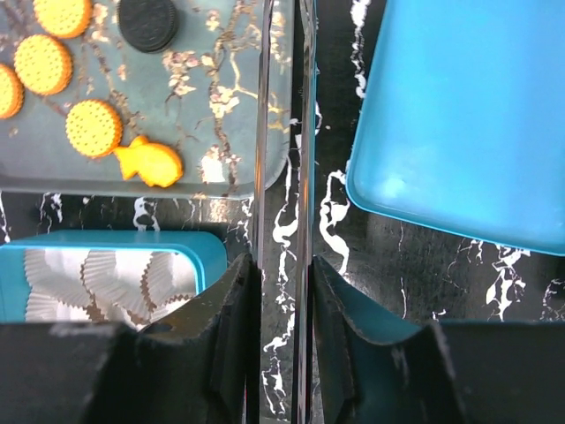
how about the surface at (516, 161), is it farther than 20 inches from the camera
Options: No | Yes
No
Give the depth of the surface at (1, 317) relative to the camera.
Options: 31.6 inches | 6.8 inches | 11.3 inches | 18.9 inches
11.3 inches
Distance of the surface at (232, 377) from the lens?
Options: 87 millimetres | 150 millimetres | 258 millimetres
87 millimetres
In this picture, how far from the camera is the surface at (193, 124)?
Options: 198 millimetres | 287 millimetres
287 millimetres
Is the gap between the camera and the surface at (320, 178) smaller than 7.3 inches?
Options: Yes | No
No
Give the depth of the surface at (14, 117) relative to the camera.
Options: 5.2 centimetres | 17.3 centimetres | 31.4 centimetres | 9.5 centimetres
31.4 centimetres
